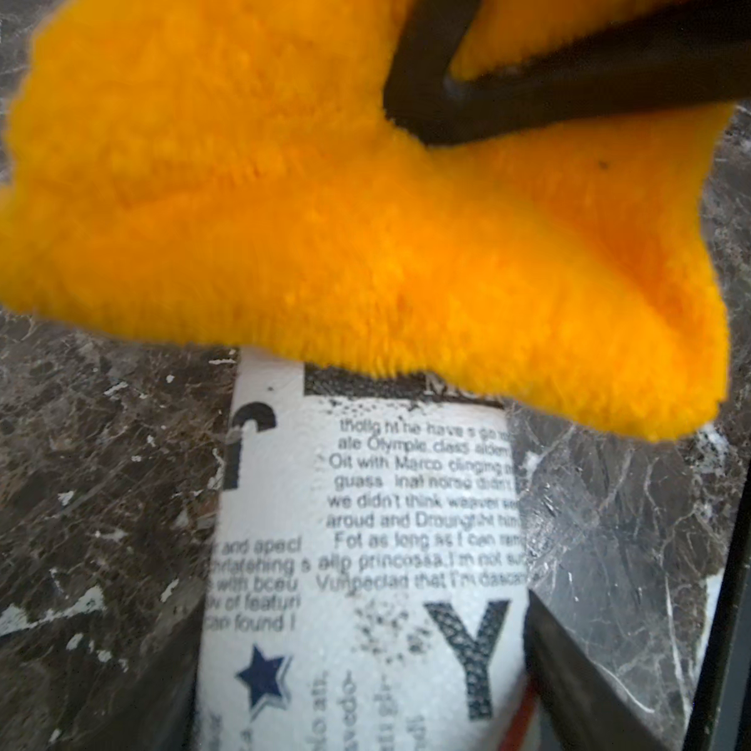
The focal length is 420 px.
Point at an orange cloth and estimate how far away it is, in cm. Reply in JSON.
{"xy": [220, 204], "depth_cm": 6.5}
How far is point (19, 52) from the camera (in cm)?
22.8
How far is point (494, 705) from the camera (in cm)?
6.7
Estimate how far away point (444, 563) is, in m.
0.073
